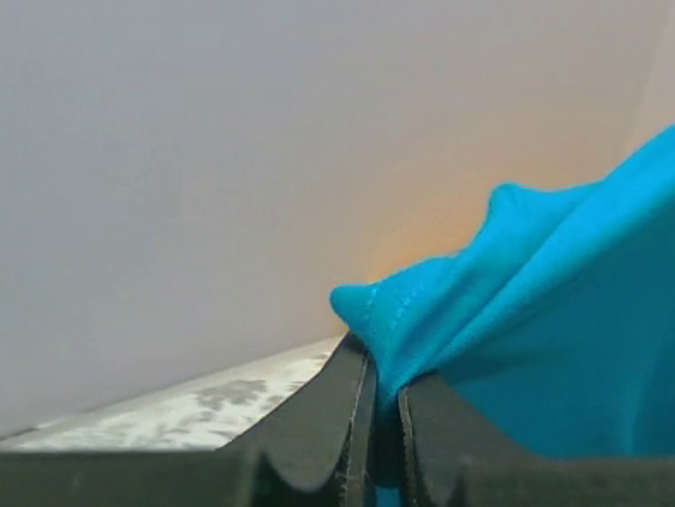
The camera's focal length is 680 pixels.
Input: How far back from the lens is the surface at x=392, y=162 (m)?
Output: 0.782
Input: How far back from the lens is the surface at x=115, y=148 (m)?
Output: 0.641
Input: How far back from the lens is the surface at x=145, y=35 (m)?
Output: 0.594
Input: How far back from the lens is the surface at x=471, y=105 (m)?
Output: 0.781
